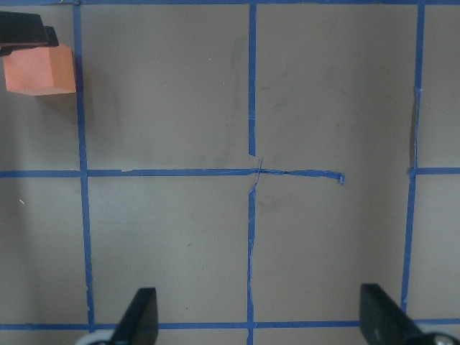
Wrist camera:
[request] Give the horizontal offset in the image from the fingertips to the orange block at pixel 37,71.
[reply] It comes to 25.2 centimetres left.
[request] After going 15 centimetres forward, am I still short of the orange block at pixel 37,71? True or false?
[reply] True
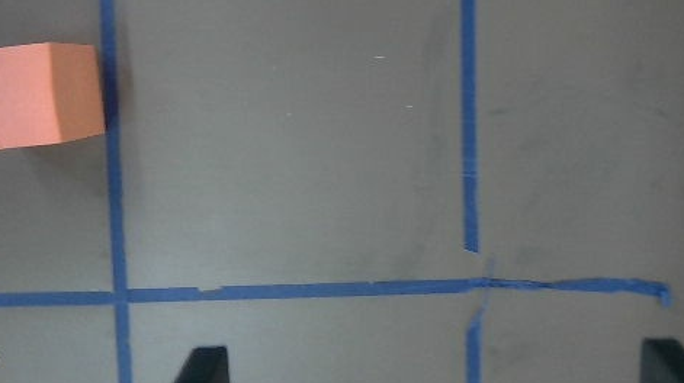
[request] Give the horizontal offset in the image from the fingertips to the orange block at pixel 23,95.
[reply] It comes to 22.5 centimetres left.
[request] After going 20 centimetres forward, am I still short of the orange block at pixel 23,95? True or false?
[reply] True
